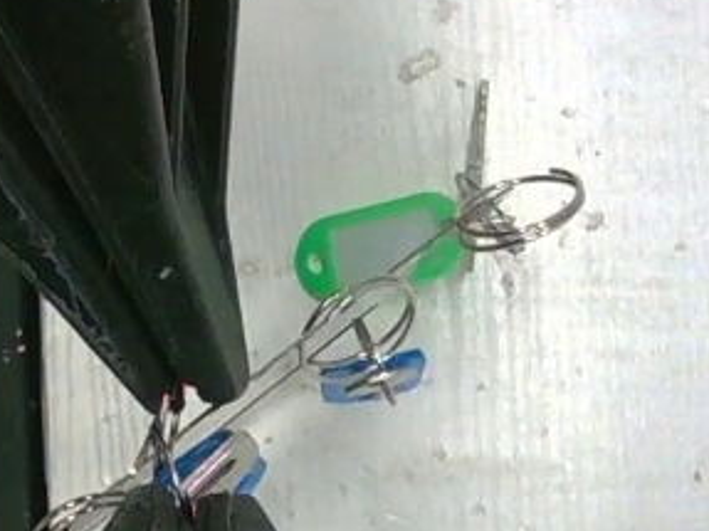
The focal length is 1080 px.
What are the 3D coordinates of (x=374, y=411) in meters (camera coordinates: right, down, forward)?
(0.005, 0.039, 0.290)

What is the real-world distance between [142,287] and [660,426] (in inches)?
7.61

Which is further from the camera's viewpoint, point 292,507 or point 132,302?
point 292,507

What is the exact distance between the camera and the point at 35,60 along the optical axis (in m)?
0.11

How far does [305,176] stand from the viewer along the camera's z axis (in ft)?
0.98

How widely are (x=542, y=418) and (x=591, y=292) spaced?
3.6 cm

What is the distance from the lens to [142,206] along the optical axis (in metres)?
0.13

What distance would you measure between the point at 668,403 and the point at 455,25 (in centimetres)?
11.6

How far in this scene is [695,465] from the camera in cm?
28.9

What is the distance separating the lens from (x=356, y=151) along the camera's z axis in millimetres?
300

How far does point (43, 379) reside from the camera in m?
0.29

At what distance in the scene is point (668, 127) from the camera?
0.30m

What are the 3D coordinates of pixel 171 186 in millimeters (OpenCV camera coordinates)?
(-22, -9, 128)

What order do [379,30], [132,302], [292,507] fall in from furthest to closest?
[379,30]
[292,507]
[132,302]

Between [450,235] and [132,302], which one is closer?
[132,302]

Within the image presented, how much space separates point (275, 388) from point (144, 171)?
0.17m

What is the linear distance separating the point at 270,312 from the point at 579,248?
0.08 m

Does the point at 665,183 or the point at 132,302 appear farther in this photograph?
the point at 665,183

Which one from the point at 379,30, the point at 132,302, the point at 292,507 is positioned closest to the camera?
the point at 132,302

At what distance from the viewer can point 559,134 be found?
0.30 meters

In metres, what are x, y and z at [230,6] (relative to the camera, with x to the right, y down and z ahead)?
(-0.018, -0.037, 0.159)

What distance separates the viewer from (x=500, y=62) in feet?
1.00

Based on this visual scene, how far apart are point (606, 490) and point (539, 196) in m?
0.08
